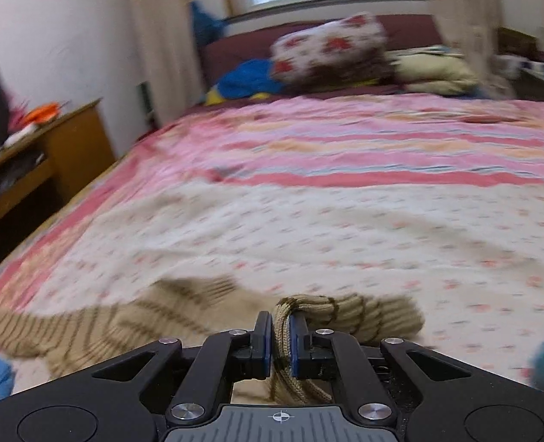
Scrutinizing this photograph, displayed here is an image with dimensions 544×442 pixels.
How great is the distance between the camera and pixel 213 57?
6.759ft

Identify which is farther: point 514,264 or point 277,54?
point 277,54

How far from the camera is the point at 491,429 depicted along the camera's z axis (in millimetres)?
40

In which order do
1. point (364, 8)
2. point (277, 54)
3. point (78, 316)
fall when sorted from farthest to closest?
point (364, 8)
point (277, 54)
point (78, 316)

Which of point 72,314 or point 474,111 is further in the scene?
point 474,111

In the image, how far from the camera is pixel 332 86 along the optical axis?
1513 mm

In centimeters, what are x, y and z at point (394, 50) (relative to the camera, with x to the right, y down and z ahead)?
(67.6, -97.3, 152.2)

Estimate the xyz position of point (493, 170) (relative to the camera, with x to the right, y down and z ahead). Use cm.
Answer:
(40.6, -9.9, 48.0)

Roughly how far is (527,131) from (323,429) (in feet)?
2.89

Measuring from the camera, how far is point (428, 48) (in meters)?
1.32

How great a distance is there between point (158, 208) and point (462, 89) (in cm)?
143.0

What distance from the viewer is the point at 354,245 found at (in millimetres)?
403

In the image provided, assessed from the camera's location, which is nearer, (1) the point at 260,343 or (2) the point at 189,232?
(1) the point at 260,343

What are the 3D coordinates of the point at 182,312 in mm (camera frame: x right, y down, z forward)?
(-98, 98, 329)

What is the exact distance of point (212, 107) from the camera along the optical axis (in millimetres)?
1747

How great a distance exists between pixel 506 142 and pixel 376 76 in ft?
3.56

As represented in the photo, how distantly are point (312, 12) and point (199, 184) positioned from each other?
74.60 inches

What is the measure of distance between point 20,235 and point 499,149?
1646mm

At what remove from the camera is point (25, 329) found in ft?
1.24

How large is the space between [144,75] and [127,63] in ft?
0.68

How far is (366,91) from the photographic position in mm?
1398

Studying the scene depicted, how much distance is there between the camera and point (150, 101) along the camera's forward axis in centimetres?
223.6

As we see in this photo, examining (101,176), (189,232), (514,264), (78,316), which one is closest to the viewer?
(514,264)
